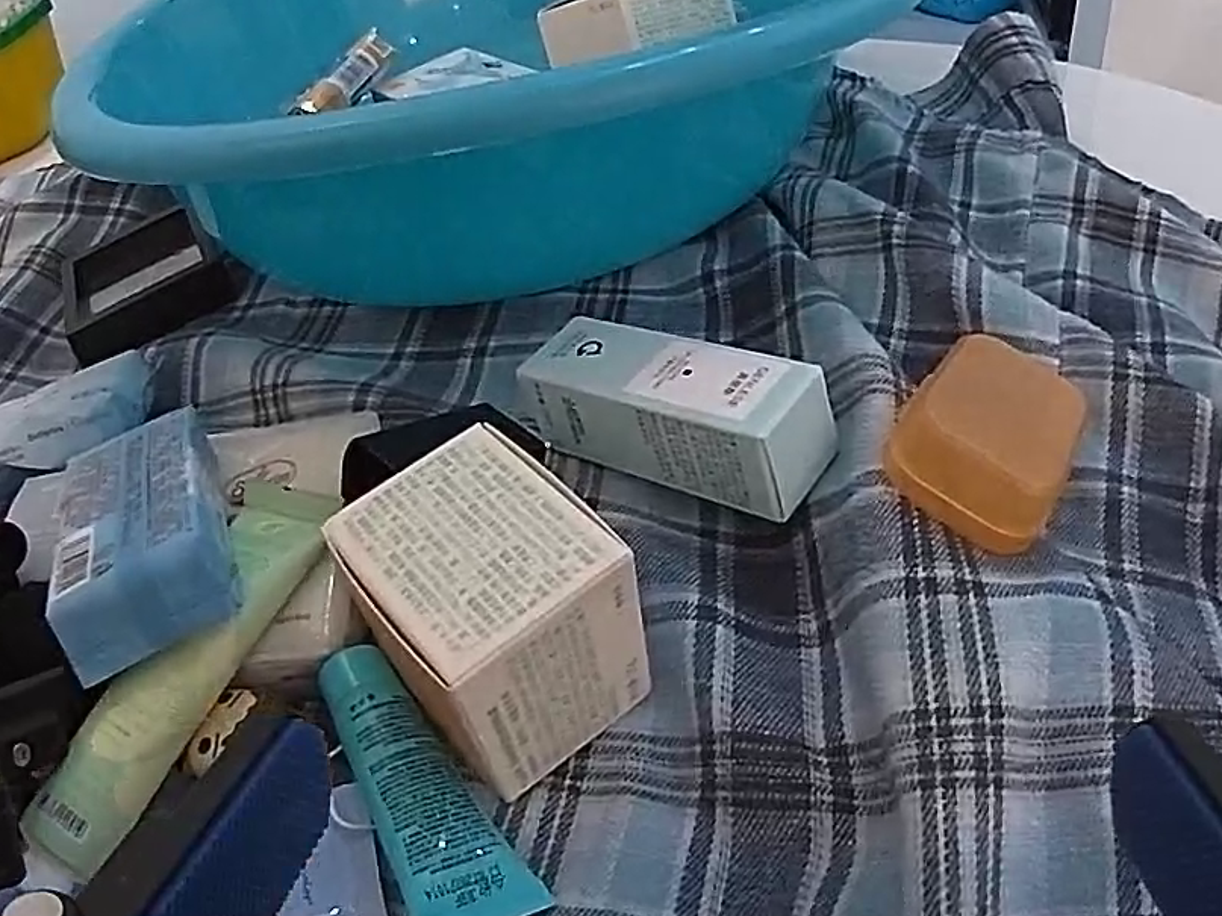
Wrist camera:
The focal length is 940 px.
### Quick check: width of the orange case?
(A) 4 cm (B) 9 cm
(A) 4 cm

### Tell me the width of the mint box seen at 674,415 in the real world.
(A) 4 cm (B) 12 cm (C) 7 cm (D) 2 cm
(A) 4 cm

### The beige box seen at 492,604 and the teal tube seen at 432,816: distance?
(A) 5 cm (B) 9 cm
(A) 5 cm

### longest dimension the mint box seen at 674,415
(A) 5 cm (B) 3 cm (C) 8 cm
(C) 8 cm

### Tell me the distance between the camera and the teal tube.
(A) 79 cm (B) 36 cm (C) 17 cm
(C) 17 cm

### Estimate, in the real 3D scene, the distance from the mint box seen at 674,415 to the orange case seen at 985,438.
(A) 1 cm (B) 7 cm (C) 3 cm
(B) 7 cm

